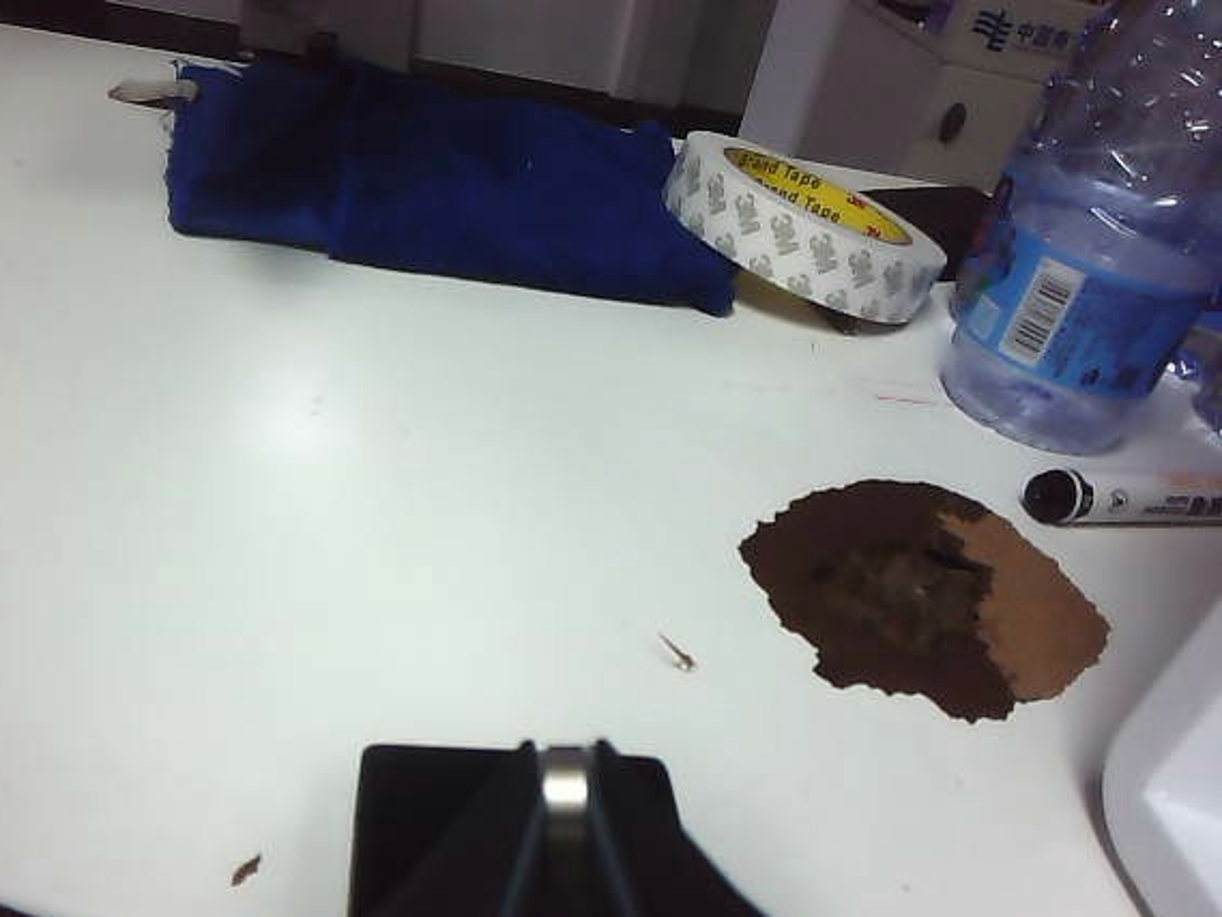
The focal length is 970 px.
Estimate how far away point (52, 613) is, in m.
0.188
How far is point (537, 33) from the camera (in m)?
3.469
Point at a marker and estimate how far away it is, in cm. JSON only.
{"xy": [1062, 495], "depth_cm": 29.0}
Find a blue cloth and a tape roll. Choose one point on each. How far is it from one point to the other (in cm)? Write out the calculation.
Blue cloth: at (359, 162), depth ≈ 37.2 cm
Tape roll: at (827, 245), depth ≈ 35.4 cm
Gap in the image plane ≈ 17.7 cm
Depth gap = 37.2 - 35.4 = 1.8 cm
Total distance = √(gap in the image plane² + depth gap²) = √(17.7² + 1.8²) = 17.8 cm
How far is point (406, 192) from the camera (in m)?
0.357
